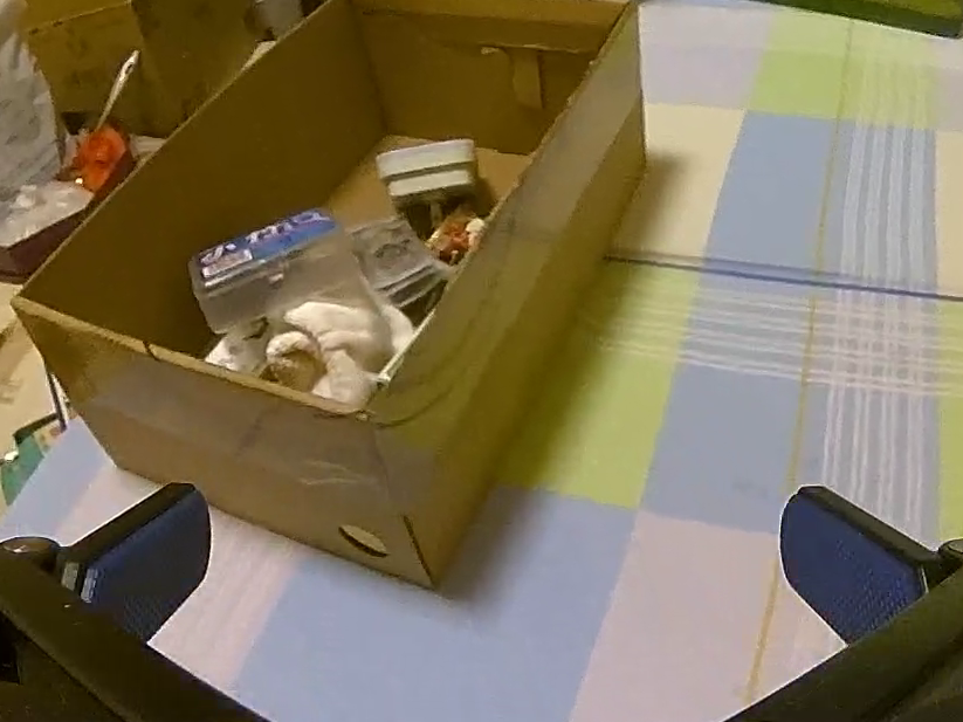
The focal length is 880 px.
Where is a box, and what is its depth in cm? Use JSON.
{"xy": [534, 77], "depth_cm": 57.6}
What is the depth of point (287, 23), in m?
1.77
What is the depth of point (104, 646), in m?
0.07
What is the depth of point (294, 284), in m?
0.45
